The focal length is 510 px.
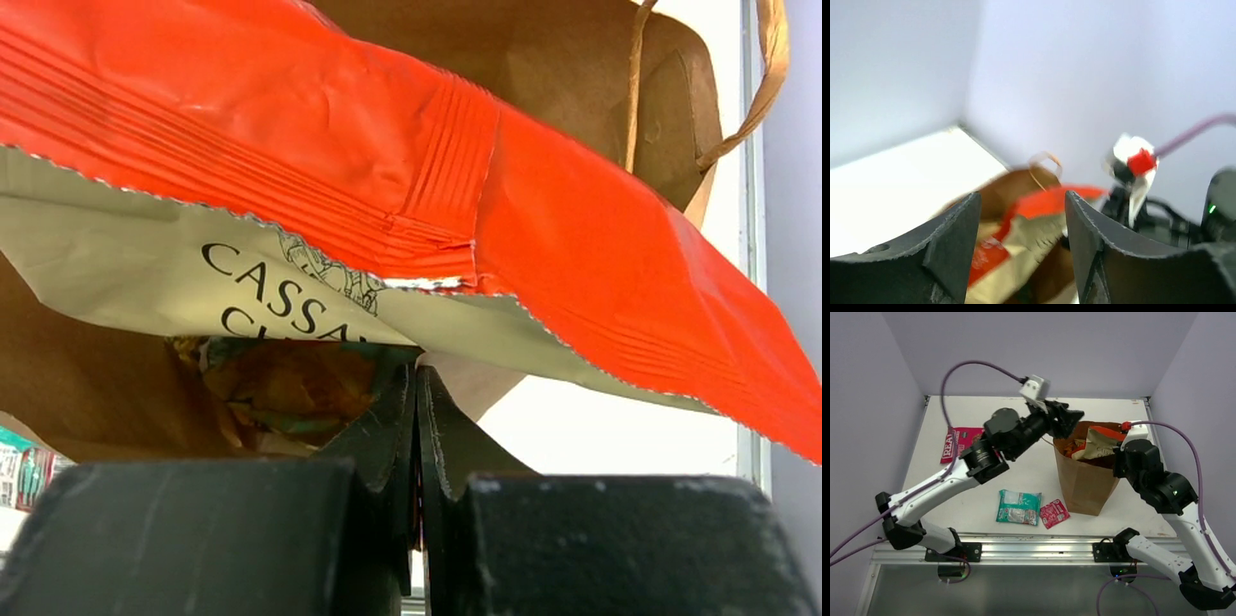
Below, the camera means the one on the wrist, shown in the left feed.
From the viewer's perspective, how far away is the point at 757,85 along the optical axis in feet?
1.644

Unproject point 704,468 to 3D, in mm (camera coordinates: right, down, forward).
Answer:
(248, 133, 438)

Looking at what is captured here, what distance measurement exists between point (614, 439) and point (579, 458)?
0.035 m

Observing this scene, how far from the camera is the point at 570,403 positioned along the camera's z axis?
438 millimetres

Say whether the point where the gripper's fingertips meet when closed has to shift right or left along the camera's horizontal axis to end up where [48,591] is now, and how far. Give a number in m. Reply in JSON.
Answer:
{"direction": "left", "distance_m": 0.020}

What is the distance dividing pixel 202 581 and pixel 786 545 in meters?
0.036

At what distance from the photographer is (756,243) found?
0.485 m

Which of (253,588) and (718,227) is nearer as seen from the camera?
(253,588)

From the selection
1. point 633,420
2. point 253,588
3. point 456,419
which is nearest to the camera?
point 253,588

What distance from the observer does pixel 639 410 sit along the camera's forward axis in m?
0.440

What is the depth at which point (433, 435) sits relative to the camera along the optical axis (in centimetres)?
9.2

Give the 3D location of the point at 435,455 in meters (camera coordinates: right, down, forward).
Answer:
(0.002, 0.023, 0.082)

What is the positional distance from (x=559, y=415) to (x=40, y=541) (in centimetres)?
43.6

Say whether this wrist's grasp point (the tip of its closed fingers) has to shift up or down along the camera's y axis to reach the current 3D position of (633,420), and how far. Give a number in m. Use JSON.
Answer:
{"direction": "down", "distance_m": 0.073}

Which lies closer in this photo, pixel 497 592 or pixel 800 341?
pixel 497 592

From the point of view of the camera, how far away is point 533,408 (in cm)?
43.6

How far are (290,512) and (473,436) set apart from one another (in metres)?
0.063

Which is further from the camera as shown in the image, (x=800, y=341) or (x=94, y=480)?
(x=800, y=341)

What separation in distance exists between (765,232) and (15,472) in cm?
69.4

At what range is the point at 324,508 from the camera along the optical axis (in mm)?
32

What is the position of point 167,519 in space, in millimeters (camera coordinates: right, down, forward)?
(-16, 13, 31)

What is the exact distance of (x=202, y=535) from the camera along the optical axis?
31 millimetres

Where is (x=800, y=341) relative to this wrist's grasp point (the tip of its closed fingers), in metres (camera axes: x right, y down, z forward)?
(0.344, 0.006, 0.301)

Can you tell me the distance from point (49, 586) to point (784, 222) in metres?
0.594

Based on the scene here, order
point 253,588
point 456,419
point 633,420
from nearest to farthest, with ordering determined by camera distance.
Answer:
point 253,588 < point 456,419 < point 633,420

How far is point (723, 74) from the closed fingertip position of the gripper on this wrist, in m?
0.528

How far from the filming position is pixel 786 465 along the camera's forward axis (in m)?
0.454
